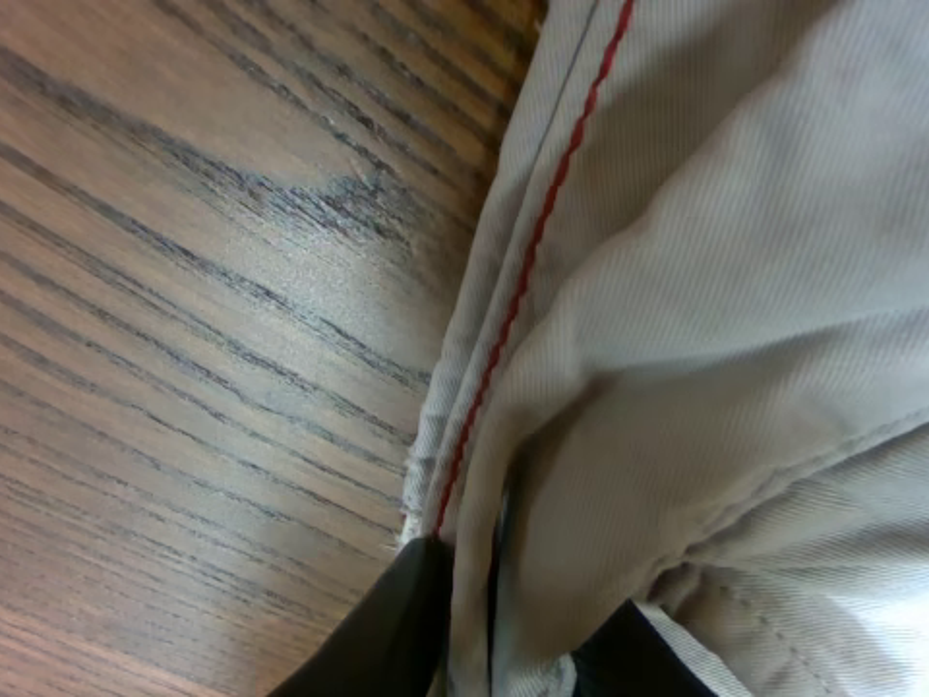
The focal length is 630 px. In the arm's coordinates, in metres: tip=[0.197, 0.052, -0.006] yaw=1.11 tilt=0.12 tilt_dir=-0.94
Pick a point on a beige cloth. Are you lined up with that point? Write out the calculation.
Beige cloth: pixel (794, 446)
Where the gripper would land: (499, 572)
Gap right in the image ≈ 0.042 m
Gap up in the image ≈ 0.022 m
Image right, in the arm's axes = (cos(yaw), sin(yaw)) = (cos(1.11), sin(1.11)) = (0.445, 0.896)
Image up, in the arm's axes = (-sin(yaw), cos(yaw)) = (-0.896, 0.445)
Move = gap right · image right + gap up · image up = 0.042 · (0.445, 0.896) + 0.022 · (-0.896, 0.445) = (-0.001, 0.047) m
Goal = tip + move = (0.197, 0.052) + (-0.001, 0.047) = (0.196, 0.099) m
Distance to move = √((-0.001)² + 0.047²) = 0.047 m
Lined up (within 0.02 m)? 0.047 ≥ 0.02, so no
